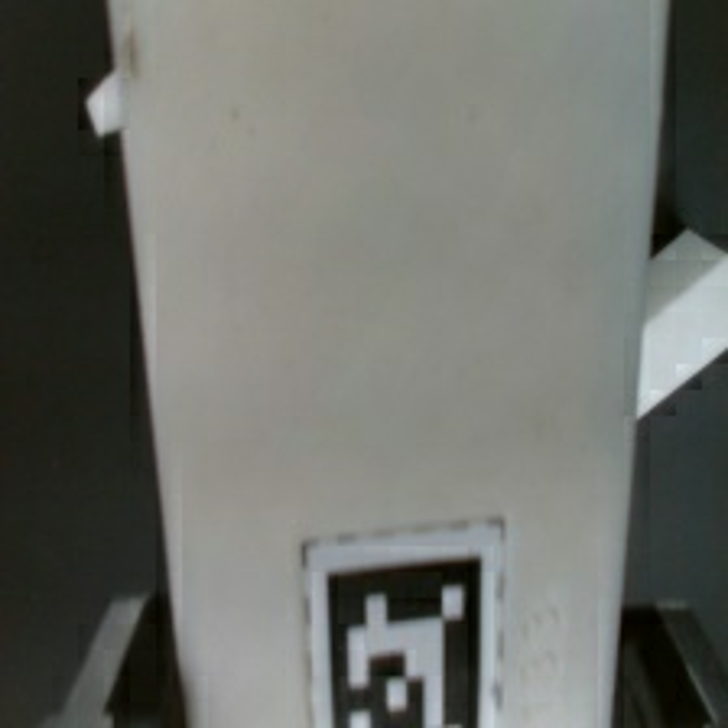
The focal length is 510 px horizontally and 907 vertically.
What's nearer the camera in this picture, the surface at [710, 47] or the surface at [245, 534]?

the surface at [245, 534]

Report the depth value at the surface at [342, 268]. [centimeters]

6.0 cm

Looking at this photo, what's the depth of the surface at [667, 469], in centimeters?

24.0 cm

